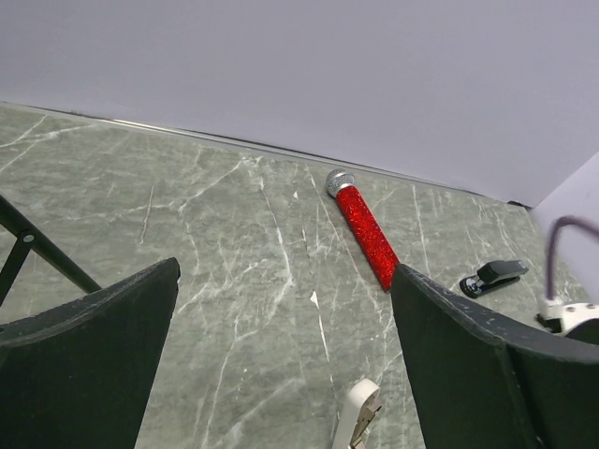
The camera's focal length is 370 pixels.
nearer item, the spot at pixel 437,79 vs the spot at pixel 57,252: spot at pixel 57,252
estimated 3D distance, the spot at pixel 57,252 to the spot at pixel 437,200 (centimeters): 67.8
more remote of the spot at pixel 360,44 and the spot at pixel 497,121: spot at pixel 497,121
